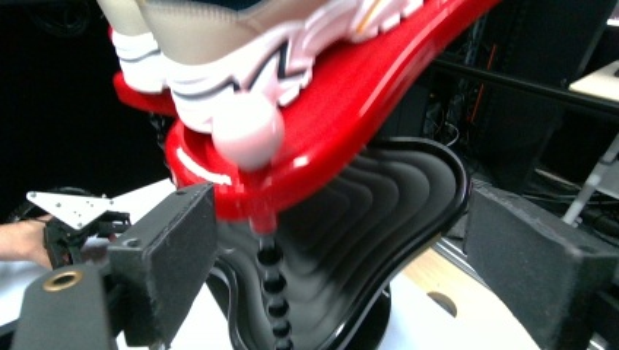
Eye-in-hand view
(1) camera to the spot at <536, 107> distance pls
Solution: The estimated depth of the spot at <536, 107> from the camera is 1310 mm.
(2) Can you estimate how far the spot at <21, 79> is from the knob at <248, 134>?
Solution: As the crow flies, the knob at <248, 134> to the spot at <21, 79> is 1190 mm.
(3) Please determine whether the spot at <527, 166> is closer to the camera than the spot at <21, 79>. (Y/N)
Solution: N
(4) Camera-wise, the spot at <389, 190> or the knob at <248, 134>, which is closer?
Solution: Of the spot at <389, 190> and the knob at <248, 134>, nearest the camera position is the knob at <248, 134>.
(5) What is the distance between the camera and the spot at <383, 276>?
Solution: The spot at <383, 276> appears at a camera distance of 286 mm.
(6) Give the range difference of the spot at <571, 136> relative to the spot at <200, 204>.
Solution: Measured from the camera, the spot at <571, 136> sits behind the spot at <200, 204> by 1727 mm.
